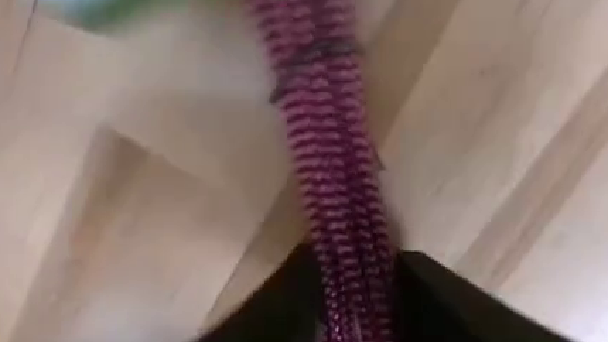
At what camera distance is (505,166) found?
0.083m

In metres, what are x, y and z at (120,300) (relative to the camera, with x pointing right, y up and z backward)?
(-0.041, -0.029, -0.103)

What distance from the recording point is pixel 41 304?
0.107 metres

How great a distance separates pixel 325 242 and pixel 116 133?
45 mm

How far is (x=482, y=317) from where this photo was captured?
0.068 metres

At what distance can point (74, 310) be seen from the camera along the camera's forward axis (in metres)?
0.106

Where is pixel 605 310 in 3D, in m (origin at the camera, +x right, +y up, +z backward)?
(0.061, -0.028, -0.089)

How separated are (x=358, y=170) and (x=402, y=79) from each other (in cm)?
1.7

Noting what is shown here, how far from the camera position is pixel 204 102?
83mm

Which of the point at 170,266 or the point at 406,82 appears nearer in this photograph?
the point at 406,82

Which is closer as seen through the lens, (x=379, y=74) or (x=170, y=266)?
(x=379, y=74)

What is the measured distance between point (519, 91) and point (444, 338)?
4.4 cm

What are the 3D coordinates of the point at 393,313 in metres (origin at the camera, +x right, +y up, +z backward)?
(0.018, -0.028, -0.089)

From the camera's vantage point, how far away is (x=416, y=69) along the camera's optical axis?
0.077 meters

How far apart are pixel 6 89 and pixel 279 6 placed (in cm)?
5.7

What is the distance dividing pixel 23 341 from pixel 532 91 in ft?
0.408

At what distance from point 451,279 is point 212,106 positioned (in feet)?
0.176

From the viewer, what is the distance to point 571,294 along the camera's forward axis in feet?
0.293

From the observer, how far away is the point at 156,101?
84mm

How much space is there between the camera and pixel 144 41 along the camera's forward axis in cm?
8.2
